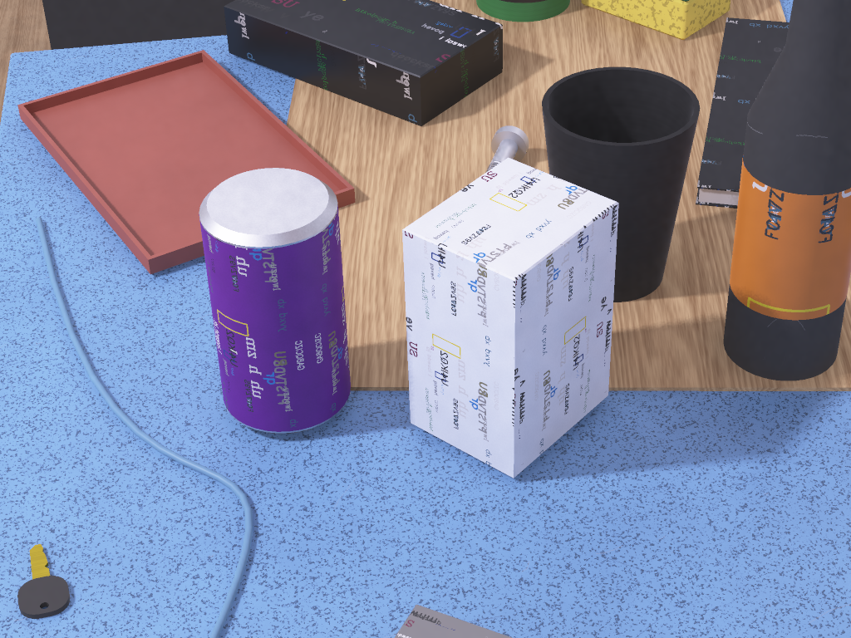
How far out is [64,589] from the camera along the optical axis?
2.447 ft

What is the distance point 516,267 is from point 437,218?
0.178 feet

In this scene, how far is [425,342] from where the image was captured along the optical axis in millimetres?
790

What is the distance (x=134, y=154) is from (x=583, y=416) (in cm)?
37.3

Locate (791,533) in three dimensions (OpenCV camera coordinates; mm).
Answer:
(171, 101, 766)

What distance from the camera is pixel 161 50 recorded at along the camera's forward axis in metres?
1.164

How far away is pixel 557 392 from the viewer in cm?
79.8

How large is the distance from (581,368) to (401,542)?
0.413 feet

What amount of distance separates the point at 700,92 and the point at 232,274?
0.443 metres

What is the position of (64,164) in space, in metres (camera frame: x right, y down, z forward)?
(-0.227, -0.097, 1.027)

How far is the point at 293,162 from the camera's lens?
1029mm

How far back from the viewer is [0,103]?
9.205 feet

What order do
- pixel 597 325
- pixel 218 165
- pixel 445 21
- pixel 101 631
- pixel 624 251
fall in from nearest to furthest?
pixel 101 631 → pixel 597 325 → pixel 624 251 → pixel 218 165 → pixel 445 21

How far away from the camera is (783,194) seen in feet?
2.577

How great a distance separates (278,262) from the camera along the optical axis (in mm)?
759

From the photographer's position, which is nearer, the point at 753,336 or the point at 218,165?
the point at 753,336

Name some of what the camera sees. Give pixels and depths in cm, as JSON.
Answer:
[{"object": "key", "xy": [42, 589], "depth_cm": 74.6}, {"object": "tray", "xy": [166, 149], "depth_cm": 104.5}]

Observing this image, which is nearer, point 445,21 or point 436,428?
point 436,428
